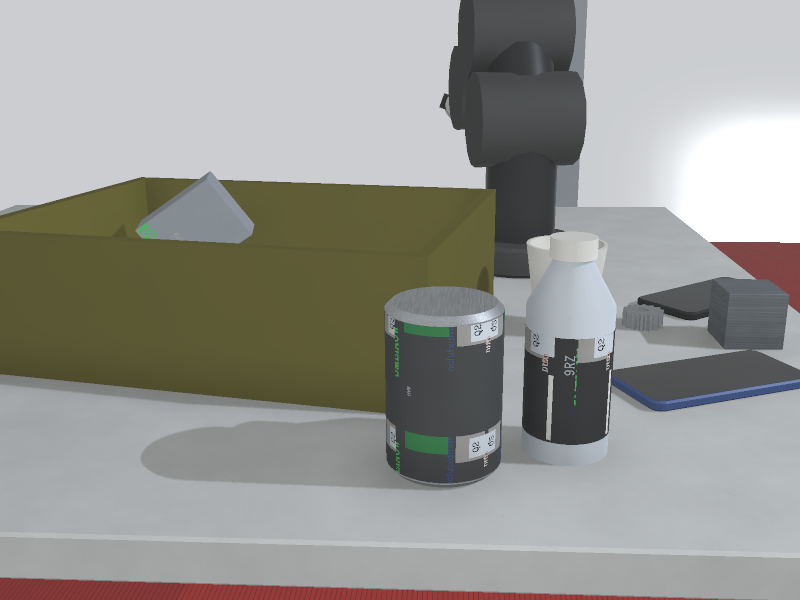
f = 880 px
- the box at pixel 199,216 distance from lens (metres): 0.88
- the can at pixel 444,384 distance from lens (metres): 0.52
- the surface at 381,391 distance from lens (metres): 0.64
